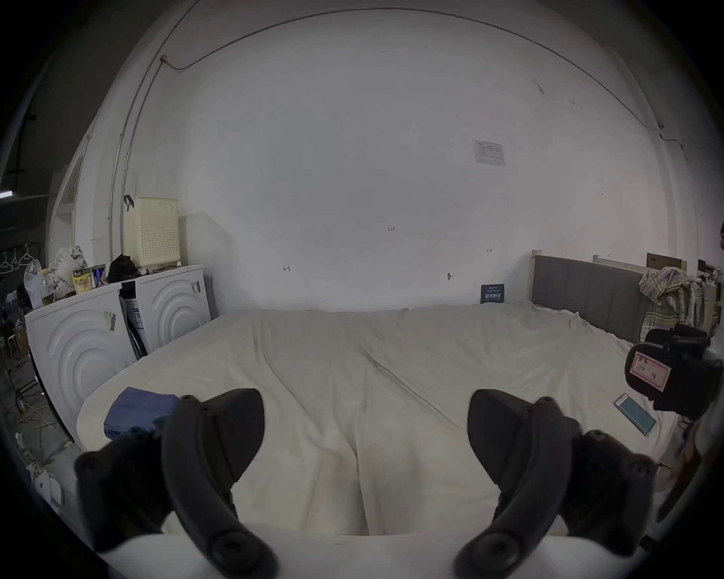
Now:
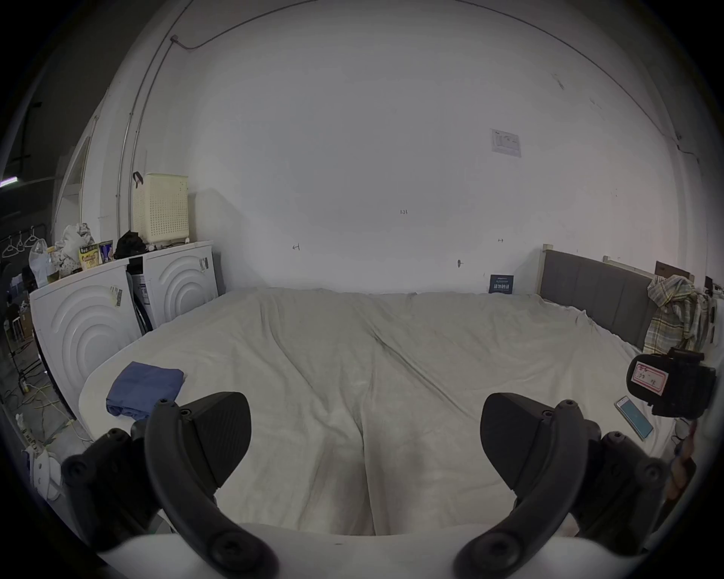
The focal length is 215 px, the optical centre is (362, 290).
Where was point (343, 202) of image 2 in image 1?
[331, 222]
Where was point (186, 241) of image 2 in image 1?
[177, 265]
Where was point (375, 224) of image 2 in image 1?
[363, 242]
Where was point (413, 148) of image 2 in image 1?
[397, 164]
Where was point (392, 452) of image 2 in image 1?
[387, 471]
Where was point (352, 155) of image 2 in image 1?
[337, 175]
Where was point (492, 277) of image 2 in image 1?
[483, 287]
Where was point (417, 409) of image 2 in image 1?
[411, 427]
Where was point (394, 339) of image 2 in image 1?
[387, 357]
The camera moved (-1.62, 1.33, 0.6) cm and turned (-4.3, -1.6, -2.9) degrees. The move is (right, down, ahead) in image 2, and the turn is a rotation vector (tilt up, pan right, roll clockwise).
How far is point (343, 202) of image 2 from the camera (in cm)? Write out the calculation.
Match in image 1: (331, 222)
Lens distortion: small
Without the rotation = (331, 222) rotated by (4.3, 1.6, 2.9) degrees = (340, 203)
Disparity in x = 340 - 343 = -3 px, too small to triangulate
Depth by eye ~ 116.0 cm
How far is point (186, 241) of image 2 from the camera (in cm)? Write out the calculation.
Match in image 1: (177, 265)
Lens distortion: too large to triangulate
Depth by eye ~ 115.5 cm
